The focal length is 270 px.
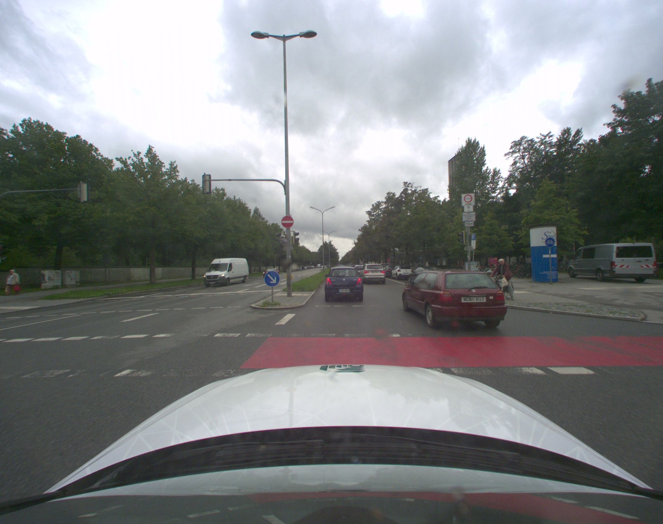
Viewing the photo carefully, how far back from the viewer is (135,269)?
39.5 metres

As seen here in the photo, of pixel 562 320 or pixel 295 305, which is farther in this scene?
pixel 295 305

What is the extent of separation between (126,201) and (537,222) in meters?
33.4

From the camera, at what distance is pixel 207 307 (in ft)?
34.8

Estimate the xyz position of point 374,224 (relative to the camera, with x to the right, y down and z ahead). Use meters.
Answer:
(7.45, -6.24, 45.65)

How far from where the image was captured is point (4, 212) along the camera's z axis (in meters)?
20.6

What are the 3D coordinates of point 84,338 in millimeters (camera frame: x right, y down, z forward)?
(-5652, 1721, 6343)

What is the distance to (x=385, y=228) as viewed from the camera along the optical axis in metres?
35.8

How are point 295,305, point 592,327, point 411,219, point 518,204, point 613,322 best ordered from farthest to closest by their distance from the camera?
point 518,204, point 411,219, point 295,305, point 613,322, point 592,327

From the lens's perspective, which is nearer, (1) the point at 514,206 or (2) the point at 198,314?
(2) the point at 198,314

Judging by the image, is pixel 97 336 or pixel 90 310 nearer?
pixel 97 336

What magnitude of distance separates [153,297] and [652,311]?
22804mm

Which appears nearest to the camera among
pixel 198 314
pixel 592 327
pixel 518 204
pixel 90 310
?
pixel 592 327

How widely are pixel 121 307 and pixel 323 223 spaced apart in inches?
1261

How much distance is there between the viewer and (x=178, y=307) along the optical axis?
10.8m

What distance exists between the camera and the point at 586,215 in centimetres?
2327

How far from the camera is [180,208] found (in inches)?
963

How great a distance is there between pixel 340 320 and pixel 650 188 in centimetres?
2714

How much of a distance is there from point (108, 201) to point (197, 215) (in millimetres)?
7032

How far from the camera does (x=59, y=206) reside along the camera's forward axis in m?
26.3

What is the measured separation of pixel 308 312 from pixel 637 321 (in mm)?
9011

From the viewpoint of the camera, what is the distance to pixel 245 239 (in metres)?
41.9

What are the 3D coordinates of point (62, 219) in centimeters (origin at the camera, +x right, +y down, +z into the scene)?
(-2179, -343, 2250)
